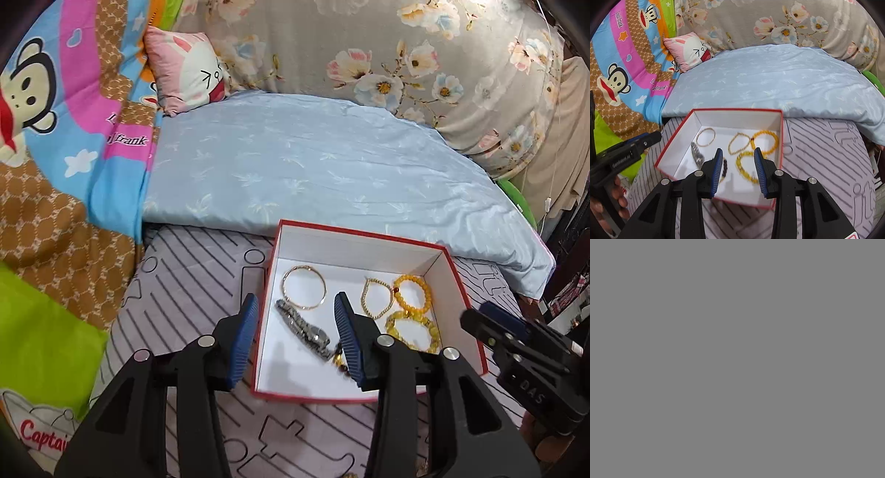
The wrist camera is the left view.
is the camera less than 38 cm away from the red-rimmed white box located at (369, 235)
yes
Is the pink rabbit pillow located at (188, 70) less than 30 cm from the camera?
no
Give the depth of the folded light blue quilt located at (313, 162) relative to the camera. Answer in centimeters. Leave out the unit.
43.2
